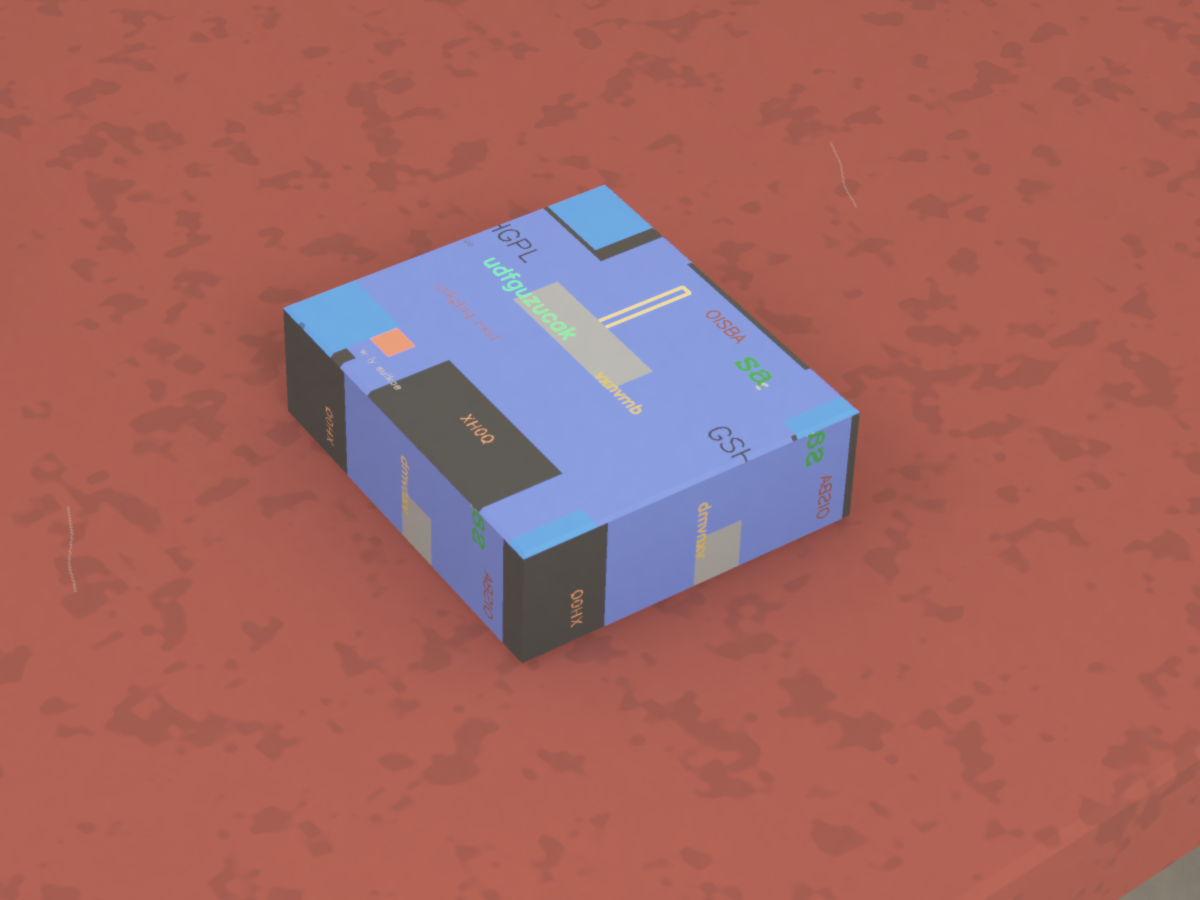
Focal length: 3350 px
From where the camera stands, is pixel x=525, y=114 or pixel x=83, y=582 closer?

Pixel x=83, y=582.

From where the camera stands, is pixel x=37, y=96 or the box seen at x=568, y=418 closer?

The box seen at x=568, y=418.

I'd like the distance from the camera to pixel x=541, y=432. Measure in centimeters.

61.5 cm.

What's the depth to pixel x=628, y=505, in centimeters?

60.1 cm.

